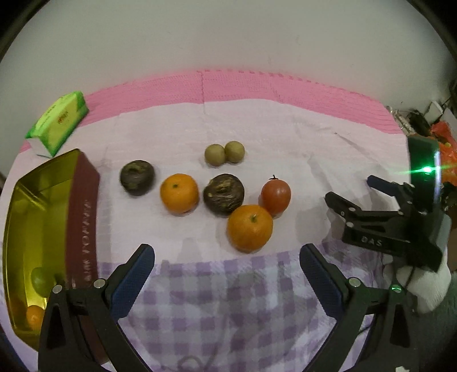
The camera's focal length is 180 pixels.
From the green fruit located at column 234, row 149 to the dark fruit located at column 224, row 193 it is 0.06 meters.
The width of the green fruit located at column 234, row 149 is 0.02 meters.
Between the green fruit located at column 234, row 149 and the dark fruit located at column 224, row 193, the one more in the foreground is the dark fruit.
